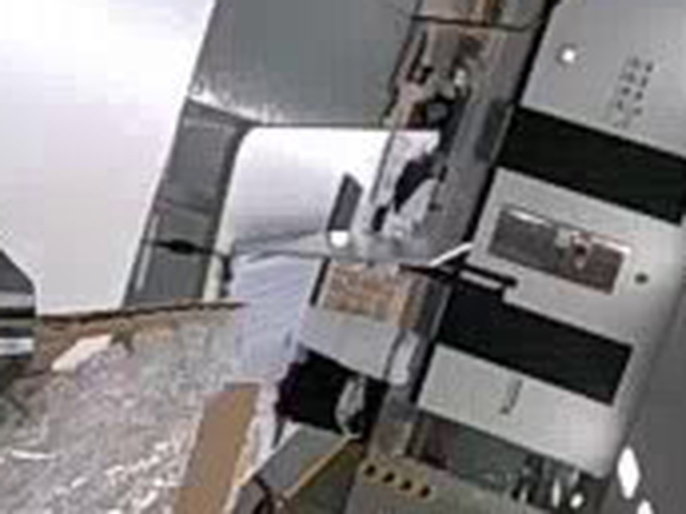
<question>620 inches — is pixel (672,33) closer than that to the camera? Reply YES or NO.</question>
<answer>YES.</answer>
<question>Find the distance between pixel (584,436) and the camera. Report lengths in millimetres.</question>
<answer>It's about 10084 millimetres away.</answer>
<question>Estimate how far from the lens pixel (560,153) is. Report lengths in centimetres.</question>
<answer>About 1019.6 centimetres from the camera.</answer>
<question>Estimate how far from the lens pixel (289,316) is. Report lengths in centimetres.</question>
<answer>132.1 centimetres from the camera.</answer>
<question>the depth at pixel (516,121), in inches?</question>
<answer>406.9 inches, roughly.</answer>
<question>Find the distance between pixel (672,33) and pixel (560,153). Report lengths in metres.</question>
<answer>It comes to 1.786 metres.</answer>
